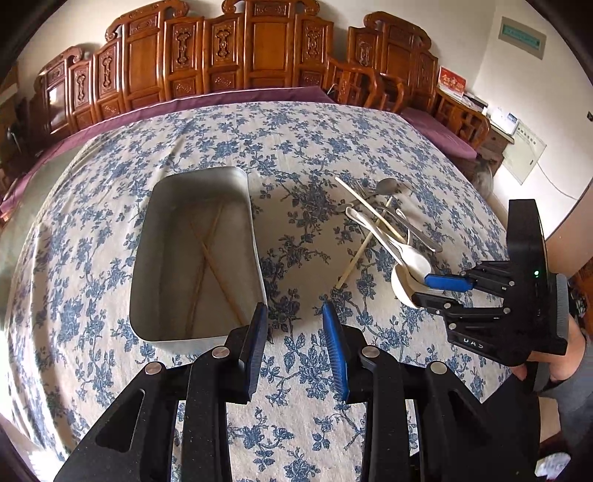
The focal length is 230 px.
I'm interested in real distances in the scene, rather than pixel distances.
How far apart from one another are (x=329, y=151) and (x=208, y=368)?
427mm

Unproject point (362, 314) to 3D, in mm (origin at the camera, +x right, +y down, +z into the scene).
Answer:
(71, 67, 231)

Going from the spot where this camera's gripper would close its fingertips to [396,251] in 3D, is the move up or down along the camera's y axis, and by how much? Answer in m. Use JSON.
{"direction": "up", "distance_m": 0.036}

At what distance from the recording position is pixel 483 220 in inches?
14.42

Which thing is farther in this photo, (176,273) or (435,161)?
(435,161)

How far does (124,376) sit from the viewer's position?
0.157 metres

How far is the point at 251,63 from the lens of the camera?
34.60 inches

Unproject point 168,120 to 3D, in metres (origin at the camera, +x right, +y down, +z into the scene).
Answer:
(-0.348, -0.360, 0.473)

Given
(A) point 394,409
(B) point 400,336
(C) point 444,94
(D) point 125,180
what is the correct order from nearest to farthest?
(A) point 394,409, (B) point 400,336, (D) point 125,180, (C) point 444,94

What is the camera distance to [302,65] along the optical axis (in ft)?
3.071

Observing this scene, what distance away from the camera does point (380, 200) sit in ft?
1.125

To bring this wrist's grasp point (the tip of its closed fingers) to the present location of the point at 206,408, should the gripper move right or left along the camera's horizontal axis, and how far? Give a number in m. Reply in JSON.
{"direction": "left", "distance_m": 0.026}

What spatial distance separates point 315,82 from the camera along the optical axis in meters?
1.023

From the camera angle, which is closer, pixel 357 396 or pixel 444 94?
pixel 357 396

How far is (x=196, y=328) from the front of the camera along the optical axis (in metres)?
0.204

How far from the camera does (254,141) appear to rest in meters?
0.410

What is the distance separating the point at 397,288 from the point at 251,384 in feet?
0.683

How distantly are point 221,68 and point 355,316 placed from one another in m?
1.295

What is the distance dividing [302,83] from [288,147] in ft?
3.157

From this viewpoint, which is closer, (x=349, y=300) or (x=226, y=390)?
(x=226, y=390)

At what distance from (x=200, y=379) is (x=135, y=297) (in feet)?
0.486

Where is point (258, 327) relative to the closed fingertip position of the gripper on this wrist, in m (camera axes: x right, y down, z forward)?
(-0.017, -0.001, -0.032)

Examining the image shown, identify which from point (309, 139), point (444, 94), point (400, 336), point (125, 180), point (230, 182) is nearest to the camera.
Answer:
point (400, 336)

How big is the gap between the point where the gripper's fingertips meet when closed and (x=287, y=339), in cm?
9.3

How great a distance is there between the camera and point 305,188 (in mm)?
337

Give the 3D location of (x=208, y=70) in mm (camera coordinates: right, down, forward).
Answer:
(-459, -957, 847)

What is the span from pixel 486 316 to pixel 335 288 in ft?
0.533
